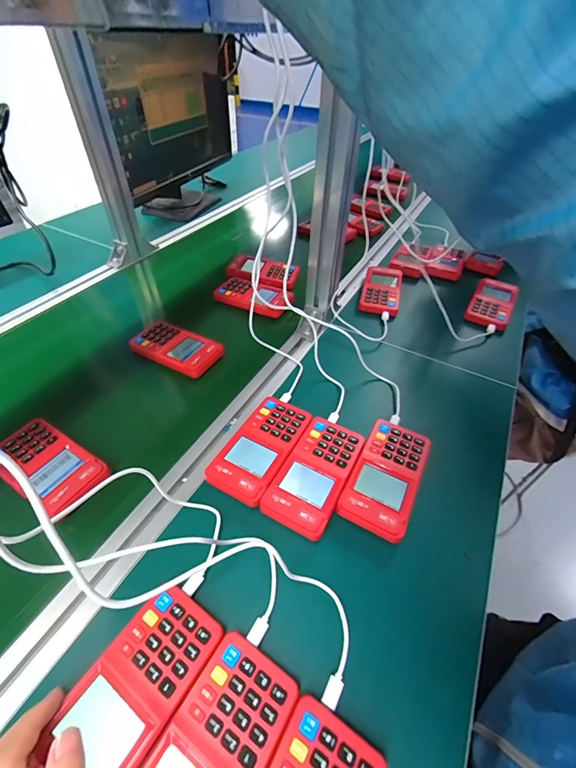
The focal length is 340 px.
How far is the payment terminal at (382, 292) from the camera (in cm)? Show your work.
Endpoints: (386, 267), (376, 315)
Real size: about 9.2 cm
Size in the image = sqrt((386 - 376)^2 + (315 - 267)^2) = 49 px
Depth = focal length * real size / size in the image = 340 * 9.2 / 49 = 63.8 cm
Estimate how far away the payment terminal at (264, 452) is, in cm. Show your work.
Endpoints: (283, 402), (226, 494)
Real size: about 12.6 cm
Size in the image = sqrt((283 - 226)^2 + (494 - 402)^2) = 108 px
Depth = focal length * real size / size in the image = 340 * 12.6 / 108 = 39.7 cm
